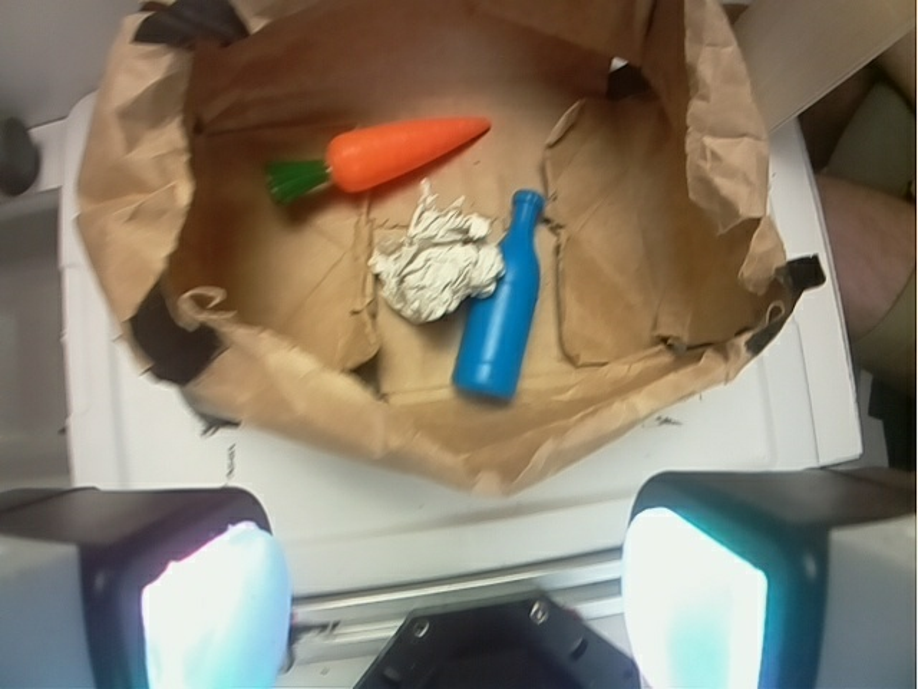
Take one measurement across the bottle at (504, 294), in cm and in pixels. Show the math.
Physical size ≈ 11.2 cm
Endpoints: (481, 395), (529, 190)
Size in pixels = √((529 − 481)² + (395 − 190)²) = 211 px
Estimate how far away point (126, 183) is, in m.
0.158
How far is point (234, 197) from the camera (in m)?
0.260
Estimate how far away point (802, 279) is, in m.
0.144
